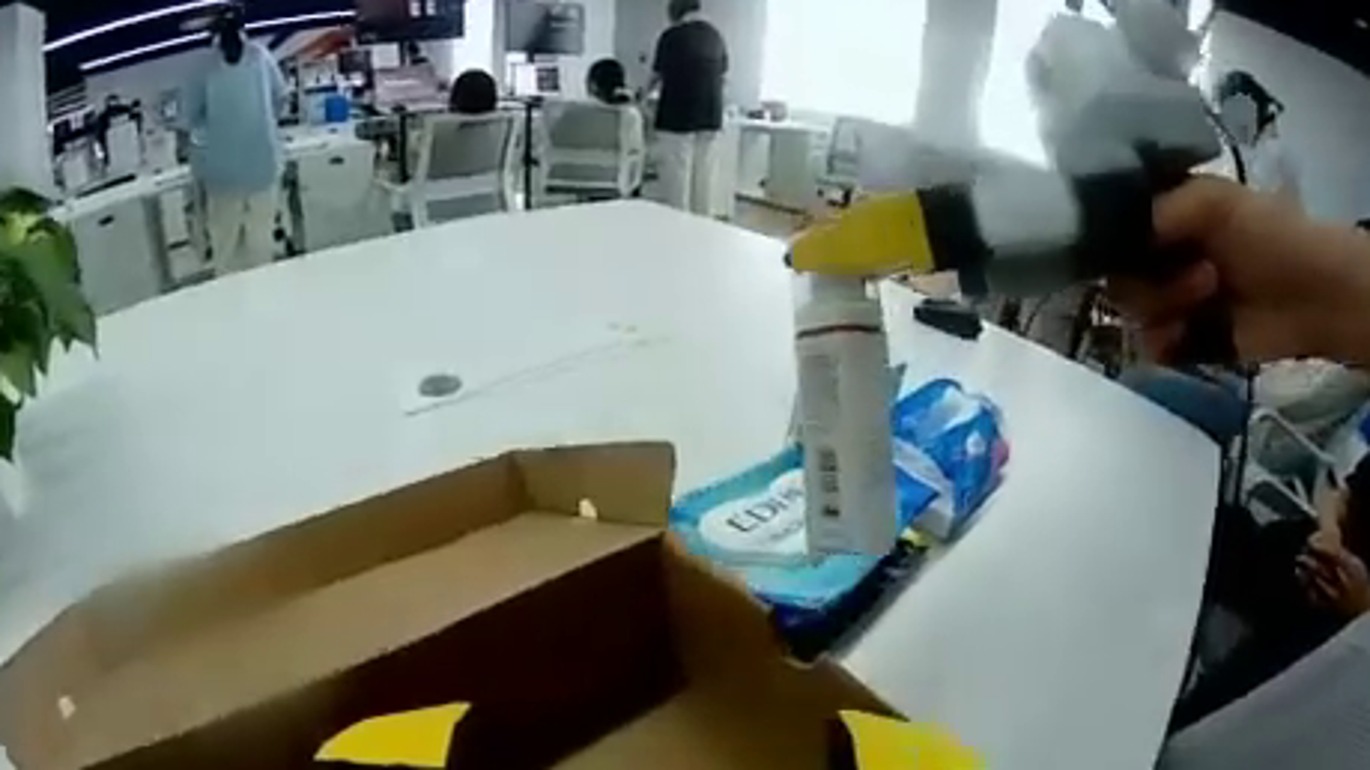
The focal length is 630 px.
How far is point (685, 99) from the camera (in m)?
3.030
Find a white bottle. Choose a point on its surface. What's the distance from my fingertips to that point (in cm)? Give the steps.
Where the fingertips would meet: pixel (644, 668), depth ≈ 12.4 cm
White bottle: pixel (837, 326), depth ≈ 20.9 cm
Ahead = object depth − fingertip depth = 20.9 − 12.4 = 8.5 cm
Right of the fingertips ≈ 6.5 cm
Down from the fingertips ≈ -8.4 cm
Distance = √(ahead² + right² + down²) = √(8.5² + 6.5² + (-8.4)²) = 13.6 cm
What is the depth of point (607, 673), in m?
0.268
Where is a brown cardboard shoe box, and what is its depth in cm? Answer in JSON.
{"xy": [649, 753], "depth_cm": 25.9}
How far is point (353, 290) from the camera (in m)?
0.746
